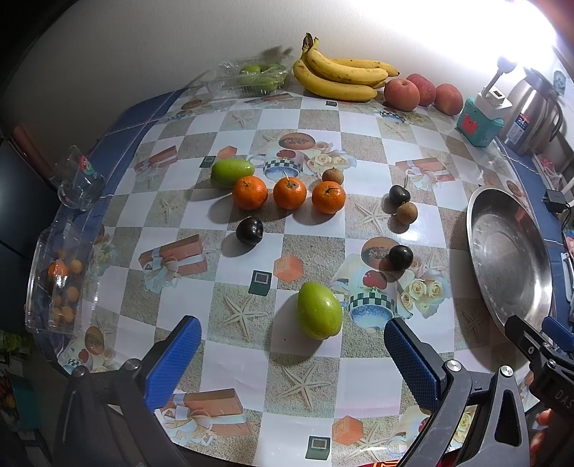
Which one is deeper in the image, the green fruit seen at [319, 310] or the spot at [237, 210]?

the spot at [237, 210]

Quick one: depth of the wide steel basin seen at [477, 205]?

~22.1 cm

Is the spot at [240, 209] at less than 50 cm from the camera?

yes

